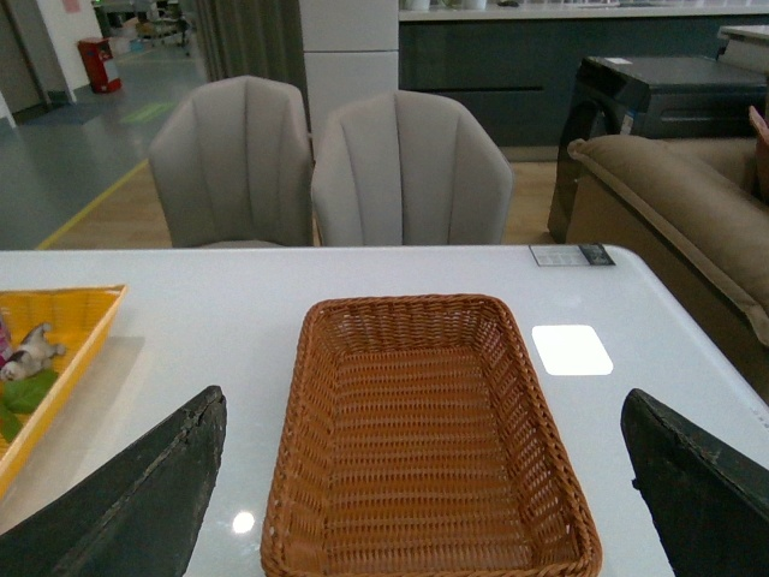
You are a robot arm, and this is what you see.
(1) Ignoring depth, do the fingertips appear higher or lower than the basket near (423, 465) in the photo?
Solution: higher
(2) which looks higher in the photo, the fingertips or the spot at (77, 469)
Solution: the fingertips
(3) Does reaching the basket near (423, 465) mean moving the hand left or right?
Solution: right
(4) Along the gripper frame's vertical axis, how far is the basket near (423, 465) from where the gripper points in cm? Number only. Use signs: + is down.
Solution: 30.9
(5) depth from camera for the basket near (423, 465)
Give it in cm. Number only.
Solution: 46.7
